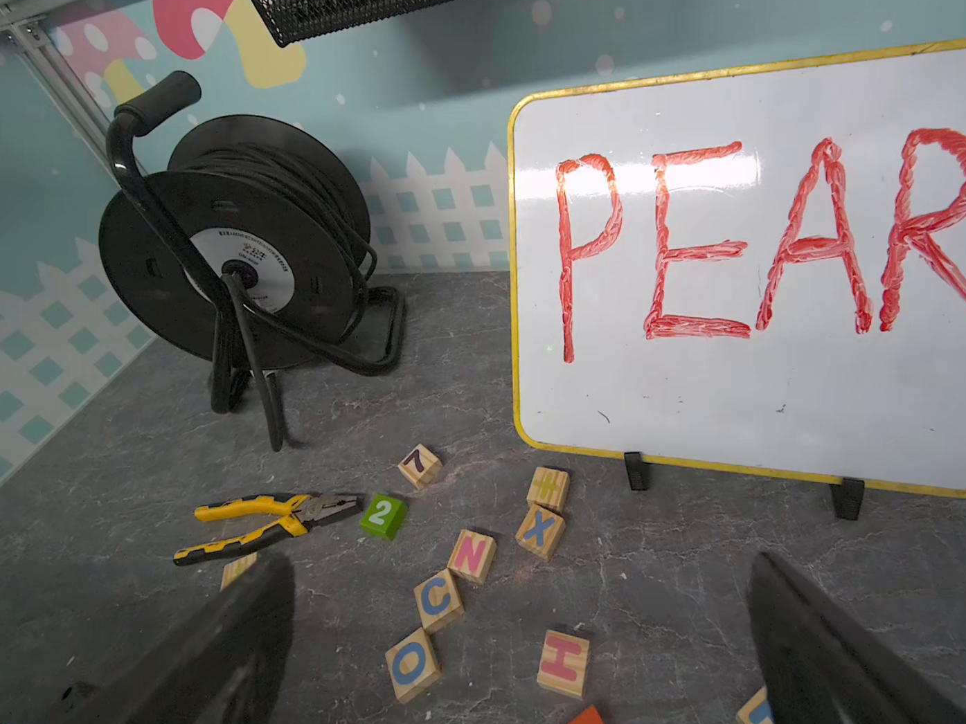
lateral gap from the gripper to the pliers at <303, 513>: left 206 millimetres
Wrist image vertical direction from the gripper's centerline for the block at <409, 659>: down
end effector lateral offset to the block at <409, 659>: left 81 millimetres
the whiteboard at <792, 394> left or right of hand: right
